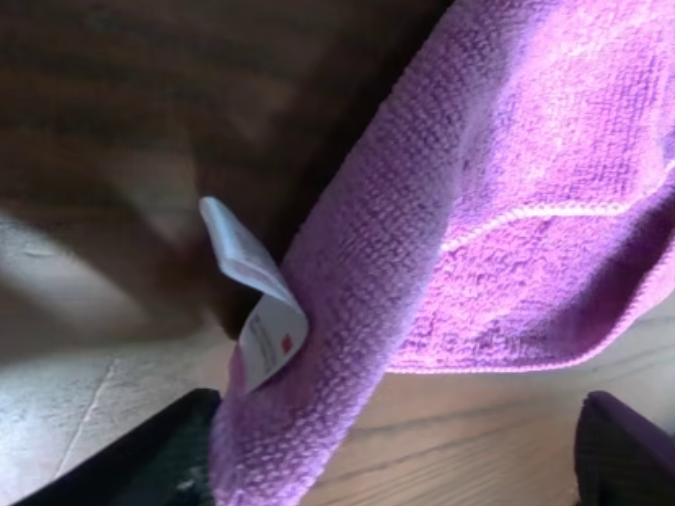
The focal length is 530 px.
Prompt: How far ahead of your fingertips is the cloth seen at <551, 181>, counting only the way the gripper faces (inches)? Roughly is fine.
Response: That'd be 2 in.

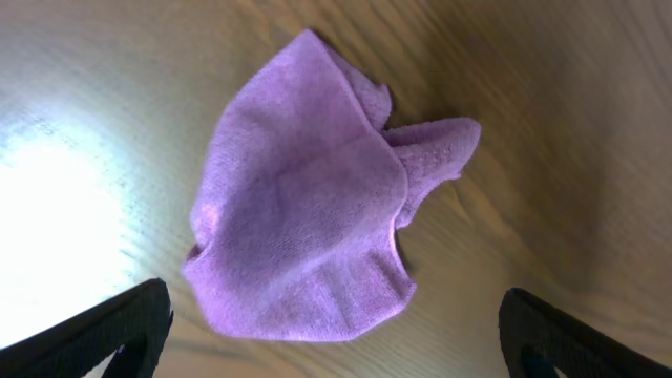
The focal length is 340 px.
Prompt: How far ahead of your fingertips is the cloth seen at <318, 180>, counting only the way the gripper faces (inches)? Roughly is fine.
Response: That'd be 5 in.

